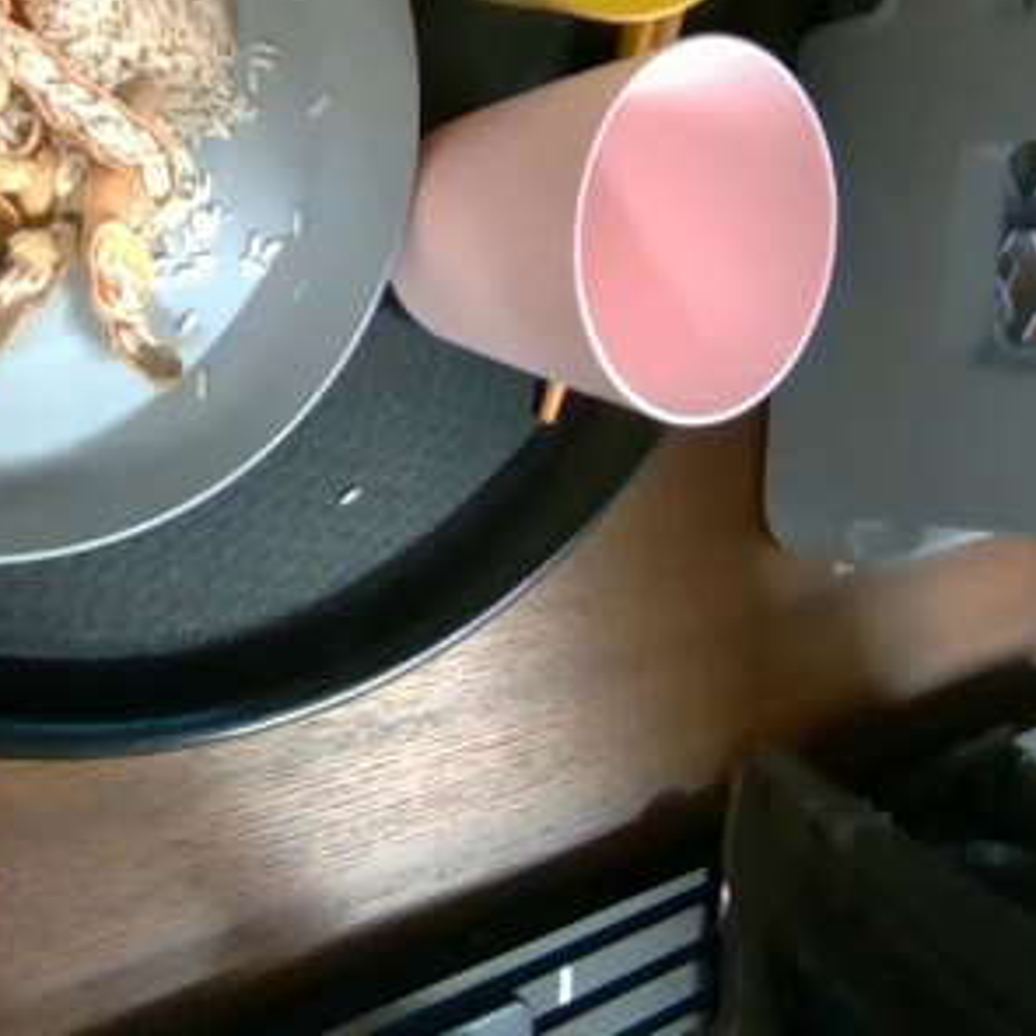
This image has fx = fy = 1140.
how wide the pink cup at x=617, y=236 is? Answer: Best guess: 94 millimeters.
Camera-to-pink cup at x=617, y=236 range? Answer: The camera is 289 millimeters from the pink cup at x=617, y=236.
